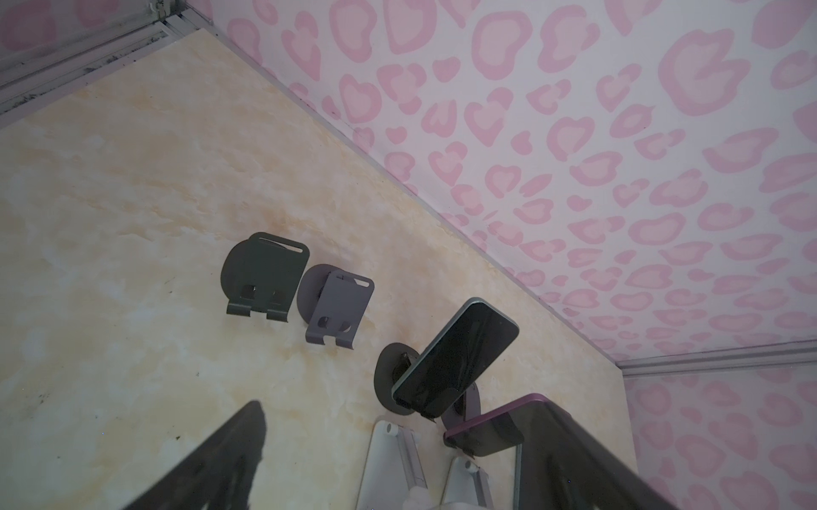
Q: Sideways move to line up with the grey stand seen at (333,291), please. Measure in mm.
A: 69 mm to the left.
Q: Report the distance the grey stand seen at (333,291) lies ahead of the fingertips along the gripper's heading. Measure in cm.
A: 20.8 cm.
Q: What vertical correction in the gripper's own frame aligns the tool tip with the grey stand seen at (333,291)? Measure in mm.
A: 89 mm down.
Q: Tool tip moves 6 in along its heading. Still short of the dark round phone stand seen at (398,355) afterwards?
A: Yes.
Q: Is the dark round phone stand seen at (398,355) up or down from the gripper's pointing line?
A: Down.
